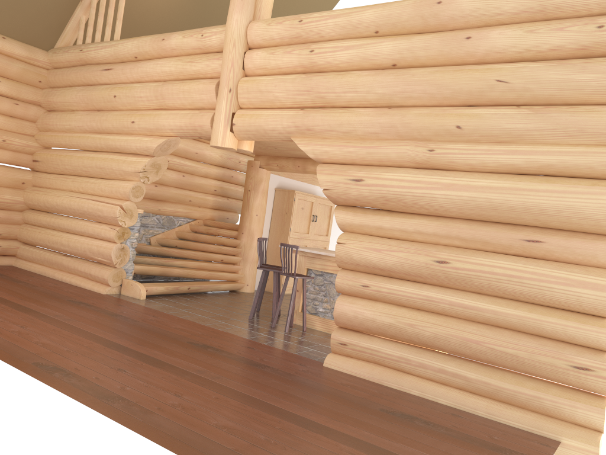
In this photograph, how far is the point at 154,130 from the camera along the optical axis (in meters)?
8.61

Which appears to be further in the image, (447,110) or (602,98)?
(447,110)

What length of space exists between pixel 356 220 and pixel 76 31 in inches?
302

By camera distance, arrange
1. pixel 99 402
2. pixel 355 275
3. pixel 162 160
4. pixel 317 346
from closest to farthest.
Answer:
pixel 99 402 < pixel 355 275 < pixel 317 346 < pixel 162 160

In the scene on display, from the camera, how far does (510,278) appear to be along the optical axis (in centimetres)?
523

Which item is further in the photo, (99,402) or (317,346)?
(317,346)

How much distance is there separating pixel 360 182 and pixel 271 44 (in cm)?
265

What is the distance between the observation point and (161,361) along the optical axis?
18.1 ft

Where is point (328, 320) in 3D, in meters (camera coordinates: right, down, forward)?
(0.40, 1.47, 8.35)

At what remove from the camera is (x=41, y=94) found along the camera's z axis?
10.6 m

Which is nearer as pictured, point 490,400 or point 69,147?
point 490,400

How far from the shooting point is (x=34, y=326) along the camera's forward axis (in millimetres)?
6216

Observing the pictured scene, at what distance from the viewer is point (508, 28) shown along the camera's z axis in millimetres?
5571

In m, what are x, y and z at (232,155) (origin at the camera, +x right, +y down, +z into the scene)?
(-1.69, -1.73, 12.65)

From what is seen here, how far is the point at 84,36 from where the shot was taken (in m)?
10.9

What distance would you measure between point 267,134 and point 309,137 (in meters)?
0.70

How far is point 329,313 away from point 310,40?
13.5ft

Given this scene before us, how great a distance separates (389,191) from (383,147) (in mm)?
559

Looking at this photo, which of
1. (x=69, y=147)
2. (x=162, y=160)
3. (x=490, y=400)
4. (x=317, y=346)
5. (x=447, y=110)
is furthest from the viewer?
(x=69, y=147)

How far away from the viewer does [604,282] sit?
189 inches

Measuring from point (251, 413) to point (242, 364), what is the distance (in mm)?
1483

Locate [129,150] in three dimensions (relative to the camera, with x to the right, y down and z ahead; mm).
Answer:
(-2957, -1309, 8966)

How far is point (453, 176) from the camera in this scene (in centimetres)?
569
